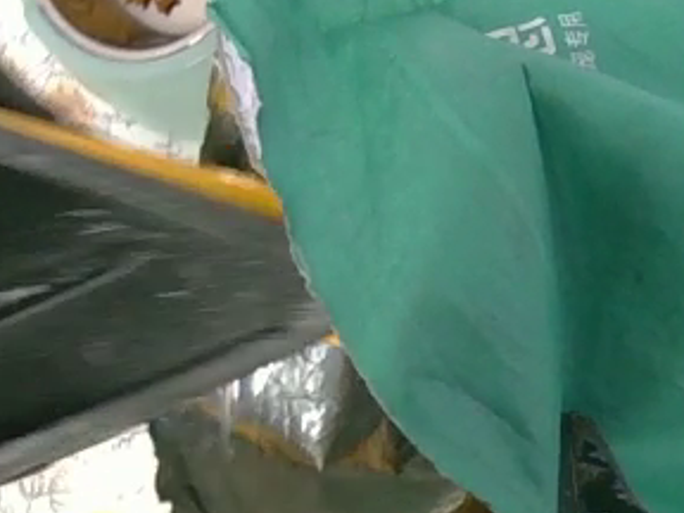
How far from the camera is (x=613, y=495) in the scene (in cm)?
10.5

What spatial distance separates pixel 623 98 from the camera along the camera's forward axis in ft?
0.486

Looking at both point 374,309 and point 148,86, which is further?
point 148,86

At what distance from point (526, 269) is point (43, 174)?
7.8 centimetres

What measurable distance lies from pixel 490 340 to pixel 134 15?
0.390 metres

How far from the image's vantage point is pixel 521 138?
0.139 metres

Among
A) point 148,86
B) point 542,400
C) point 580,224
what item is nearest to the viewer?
point 542,400

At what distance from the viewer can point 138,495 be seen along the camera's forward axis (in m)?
0.492

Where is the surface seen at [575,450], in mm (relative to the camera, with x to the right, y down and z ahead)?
(28, 24, 122)

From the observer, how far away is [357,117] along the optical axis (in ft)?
0.468

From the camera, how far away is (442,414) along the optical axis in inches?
4.32

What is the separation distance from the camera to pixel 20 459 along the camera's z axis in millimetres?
163

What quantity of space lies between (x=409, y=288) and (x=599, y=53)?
0.066m

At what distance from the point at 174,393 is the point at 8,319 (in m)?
0.027

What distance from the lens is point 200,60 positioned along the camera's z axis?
1.410 ft

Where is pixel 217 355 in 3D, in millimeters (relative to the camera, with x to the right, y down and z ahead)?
(-18, 15, 163)

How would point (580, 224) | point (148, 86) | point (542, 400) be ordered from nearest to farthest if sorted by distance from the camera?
point (542, 400), point (580, 224), point (148, 86)

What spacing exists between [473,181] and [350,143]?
0.018m

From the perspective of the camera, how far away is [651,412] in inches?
5.74

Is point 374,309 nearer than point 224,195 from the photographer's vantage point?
Yes

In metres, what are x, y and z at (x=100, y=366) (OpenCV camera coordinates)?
(-0.035, 0.017, 0.165)

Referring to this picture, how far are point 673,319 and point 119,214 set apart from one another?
0.276 feet
